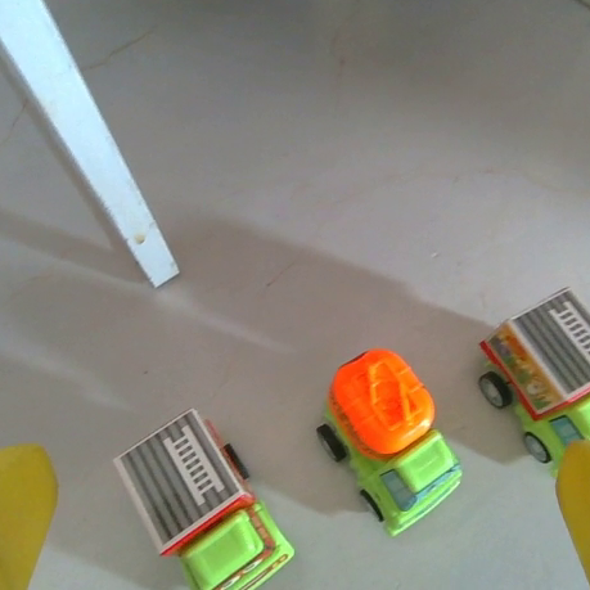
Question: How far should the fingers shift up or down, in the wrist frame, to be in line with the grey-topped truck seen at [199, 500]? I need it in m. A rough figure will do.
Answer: 0.04 meters down

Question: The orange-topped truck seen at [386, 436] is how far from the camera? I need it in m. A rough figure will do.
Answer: Approx. 0.14 meters

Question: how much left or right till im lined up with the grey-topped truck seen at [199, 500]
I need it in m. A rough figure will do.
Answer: 0.03 meters left

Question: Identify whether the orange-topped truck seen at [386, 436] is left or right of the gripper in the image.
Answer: Right

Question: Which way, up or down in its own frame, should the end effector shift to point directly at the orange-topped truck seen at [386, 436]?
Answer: Down

